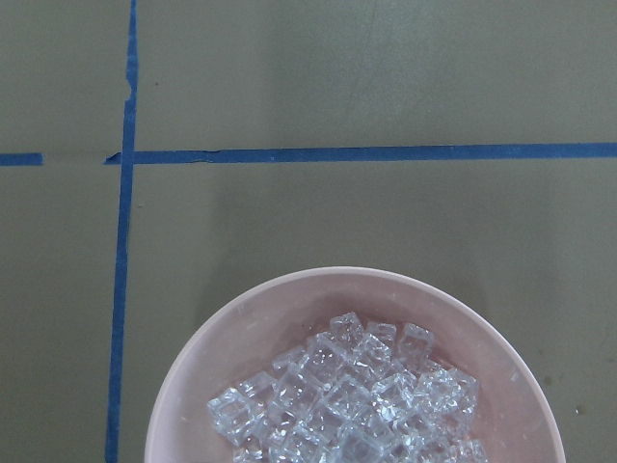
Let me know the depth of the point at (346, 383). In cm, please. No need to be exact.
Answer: 27 centimeters
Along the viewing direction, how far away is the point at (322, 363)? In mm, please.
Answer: 276 millimeters
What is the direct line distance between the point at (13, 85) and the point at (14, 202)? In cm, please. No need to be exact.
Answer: 10 centimeters
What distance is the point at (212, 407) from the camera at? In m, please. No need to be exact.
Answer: 0.28 meters
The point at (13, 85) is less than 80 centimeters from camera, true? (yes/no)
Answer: Yes
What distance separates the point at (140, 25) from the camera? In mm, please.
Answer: 355 millimeters
